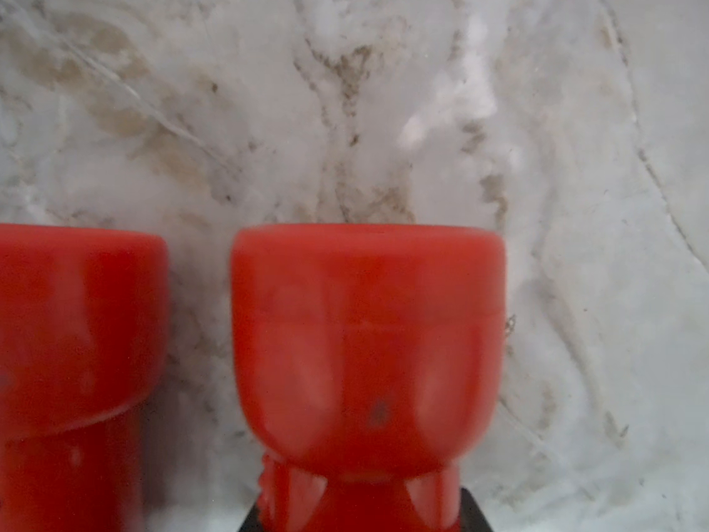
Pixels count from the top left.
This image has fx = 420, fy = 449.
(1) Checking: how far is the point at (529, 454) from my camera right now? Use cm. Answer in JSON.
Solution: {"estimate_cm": 10.4}
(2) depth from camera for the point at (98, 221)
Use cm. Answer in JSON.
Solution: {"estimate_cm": 10.7}
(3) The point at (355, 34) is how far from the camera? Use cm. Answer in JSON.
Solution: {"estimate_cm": 10.5}
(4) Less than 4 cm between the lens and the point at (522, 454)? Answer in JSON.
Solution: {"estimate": false}
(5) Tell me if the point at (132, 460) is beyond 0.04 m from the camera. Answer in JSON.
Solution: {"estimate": true}
